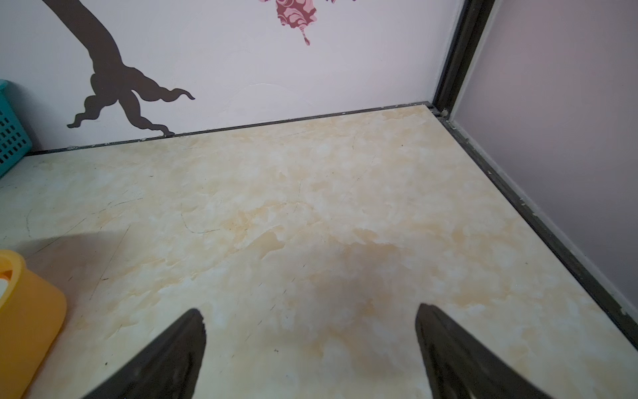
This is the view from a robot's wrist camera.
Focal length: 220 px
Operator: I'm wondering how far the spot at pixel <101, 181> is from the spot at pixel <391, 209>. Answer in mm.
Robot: 451mm
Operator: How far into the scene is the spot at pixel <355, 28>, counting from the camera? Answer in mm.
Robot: 378mm
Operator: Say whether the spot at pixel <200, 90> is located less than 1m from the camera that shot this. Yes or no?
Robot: yes
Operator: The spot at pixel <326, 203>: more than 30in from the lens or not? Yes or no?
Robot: no
